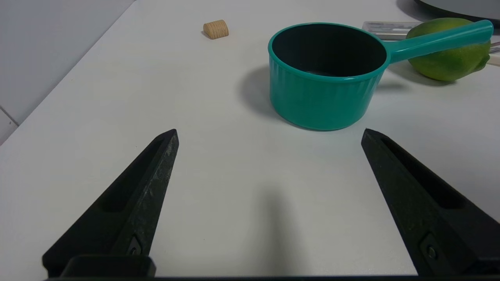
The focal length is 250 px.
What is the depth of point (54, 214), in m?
0.200
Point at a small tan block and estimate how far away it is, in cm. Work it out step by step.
Pixel: (216, 29)
Edges: (204, 32), (227, 27)
Span in the image = sqrt((227 - 204)^2 + (32 - 27)^2) = 24 px
Real span: about 3.7 cm
Depth = focal length * real span / span in the image = 250 * 3.7 / 24 = 38.5 cm
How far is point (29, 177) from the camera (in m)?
0.226
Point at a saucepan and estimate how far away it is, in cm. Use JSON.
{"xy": [330, 59], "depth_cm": 29.8}
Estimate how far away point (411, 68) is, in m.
0.322
